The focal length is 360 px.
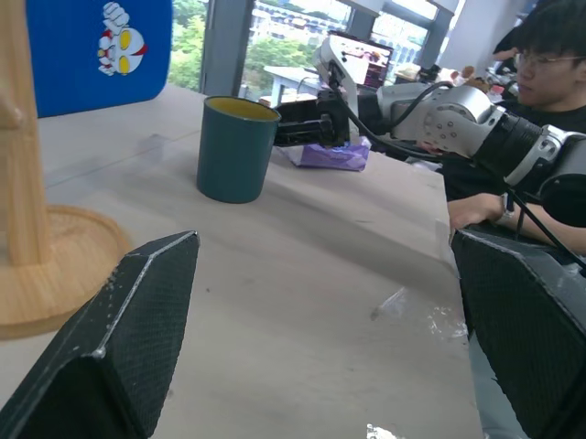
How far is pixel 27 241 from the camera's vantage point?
21.0cm

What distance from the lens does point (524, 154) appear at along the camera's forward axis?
320mm

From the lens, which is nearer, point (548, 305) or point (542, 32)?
point (548, 305)

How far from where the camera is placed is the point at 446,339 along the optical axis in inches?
10.72

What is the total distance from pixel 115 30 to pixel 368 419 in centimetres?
51.5

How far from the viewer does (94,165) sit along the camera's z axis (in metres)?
0.366

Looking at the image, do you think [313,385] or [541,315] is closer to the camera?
[541,315]

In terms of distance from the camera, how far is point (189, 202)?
35.1 cm

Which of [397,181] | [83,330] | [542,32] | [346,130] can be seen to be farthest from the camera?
[542,32]

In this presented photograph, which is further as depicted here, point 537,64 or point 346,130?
point 537,64

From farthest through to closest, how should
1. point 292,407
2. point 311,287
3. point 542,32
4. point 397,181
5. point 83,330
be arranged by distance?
point 542,32 > point 397,181 > point 311,287 > point 292,407 > point 83,330

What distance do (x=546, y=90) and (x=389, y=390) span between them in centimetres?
92.5

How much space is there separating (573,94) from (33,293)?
107.0 centimetres

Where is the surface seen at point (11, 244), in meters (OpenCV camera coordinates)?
(-0.163, 0.014, 0.207)

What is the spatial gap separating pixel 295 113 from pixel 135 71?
0.928 ft

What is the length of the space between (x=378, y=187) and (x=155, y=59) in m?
0.389

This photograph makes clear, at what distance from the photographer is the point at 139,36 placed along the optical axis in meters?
0.496

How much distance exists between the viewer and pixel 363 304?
284 millimetres

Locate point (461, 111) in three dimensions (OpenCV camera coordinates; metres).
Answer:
(0.155, -0.101, 0.329)

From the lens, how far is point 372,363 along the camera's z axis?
233 millimetres

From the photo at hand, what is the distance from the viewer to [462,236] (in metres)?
0.096

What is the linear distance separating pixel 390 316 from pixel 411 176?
1.309 ft

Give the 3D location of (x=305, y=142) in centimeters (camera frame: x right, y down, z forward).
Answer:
(1.4, -8.7, 40.0)
